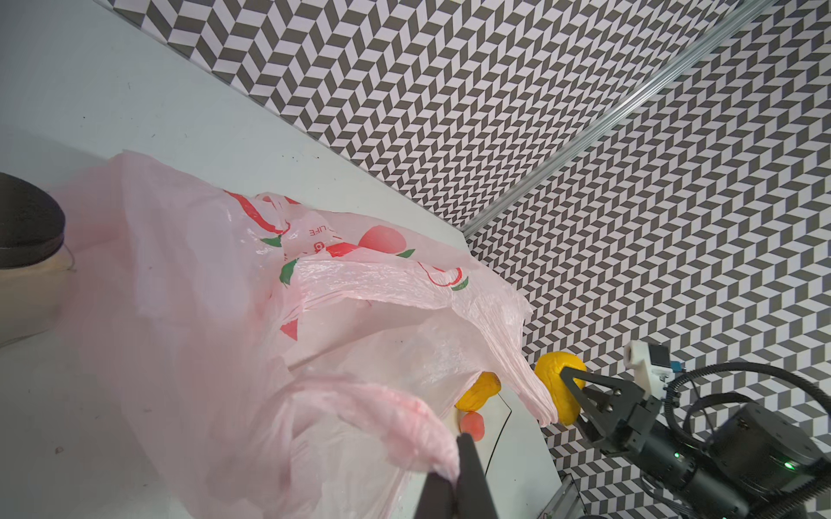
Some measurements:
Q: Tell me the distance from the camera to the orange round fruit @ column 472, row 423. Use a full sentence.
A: In this image, the depth of the orange round fruit @ column 472, row 423 is roughly 47.3 centimetres.
